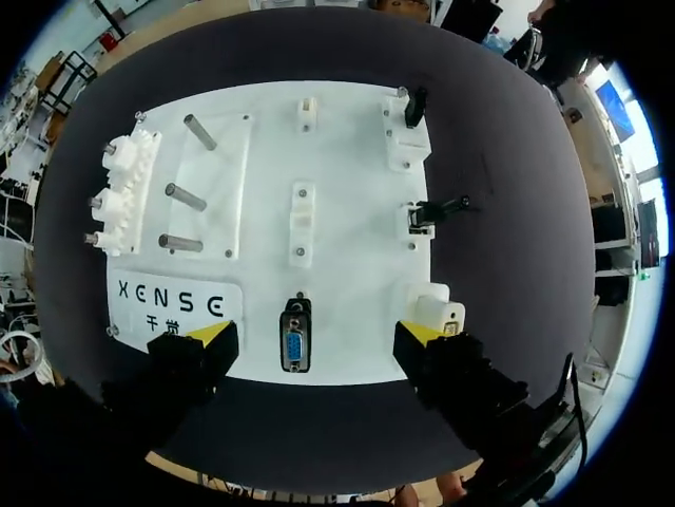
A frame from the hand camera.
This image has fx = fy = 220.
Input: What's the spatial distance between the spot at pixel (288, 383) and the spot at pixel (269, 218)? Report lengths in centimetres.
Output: Somewhere around 12.4 cm.
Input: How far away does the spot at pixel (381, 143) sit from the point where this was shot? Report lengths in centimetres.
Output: 15.9 cm from the camera.
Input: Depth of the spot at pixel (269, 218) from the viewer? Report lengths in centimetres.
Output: Roughly 15.2 cm.
